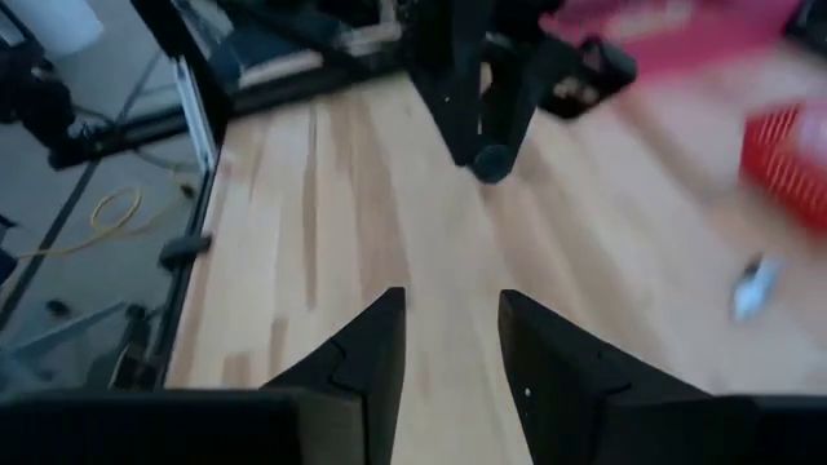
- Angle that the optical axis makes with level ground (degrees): 48
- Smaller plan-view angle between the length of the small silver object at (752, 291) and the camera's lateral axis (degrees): 47
